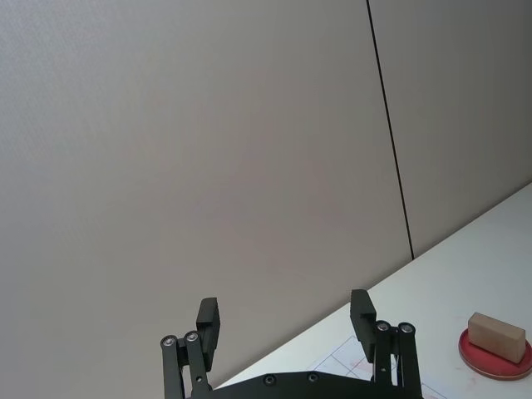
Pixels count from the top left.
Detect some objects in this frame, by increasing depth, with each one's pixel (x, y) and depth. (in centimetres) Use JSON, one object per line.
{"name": "wooden block", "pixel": [506, 341], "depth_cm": 30.5}
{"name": "red plate", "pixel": [490, 365], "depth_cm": 31.7}
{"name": "white grid paper", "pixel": [348, 359], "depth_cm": 37.4}

